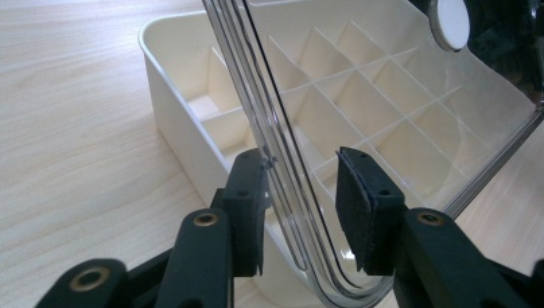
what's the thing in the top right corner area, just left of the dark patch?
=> It's a round white disc with a silvery rim.
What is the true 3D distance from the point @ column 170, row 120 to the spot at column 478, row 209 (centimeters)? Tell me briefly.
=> About 29.3 cm.
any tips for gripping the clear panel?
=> Grip gently by the edge, avoid scratching it.
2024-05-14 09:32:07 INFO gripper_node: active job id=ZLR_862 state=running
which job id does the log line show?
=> ZLR_862
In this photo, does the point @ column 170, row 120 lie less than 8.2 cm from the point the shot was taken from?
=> No
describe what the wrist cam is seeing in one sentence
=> A black two-finger gripper is at the edge of a clear, shiny panel, with a cream compartmented box behind it on a pale wood-grain surface.
